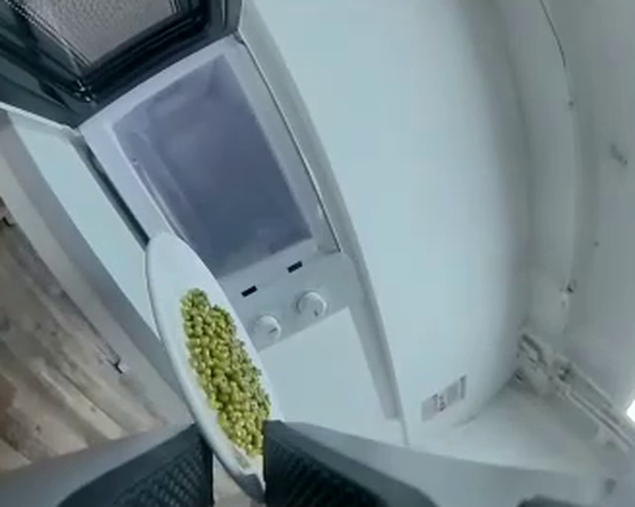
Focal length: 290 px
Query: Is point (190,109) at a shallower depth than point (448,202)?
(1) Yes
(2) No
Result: 1
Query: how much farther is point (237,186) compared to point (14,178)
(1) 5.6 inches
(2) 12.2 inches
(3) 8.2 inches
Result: 3
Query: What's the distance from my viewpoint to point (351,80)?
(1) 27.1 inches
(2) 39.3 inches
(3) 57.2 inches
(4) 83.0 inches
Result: 3
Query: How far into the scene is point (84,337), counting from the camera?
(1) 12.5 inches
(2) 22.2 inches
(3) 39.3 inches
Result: 3
